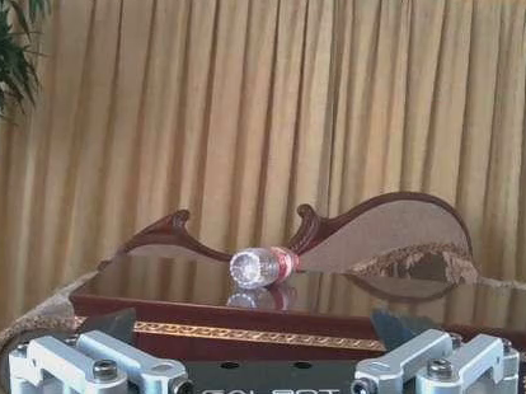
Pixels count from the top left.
- the bottle located at (257,268)_width (millimetres): 57
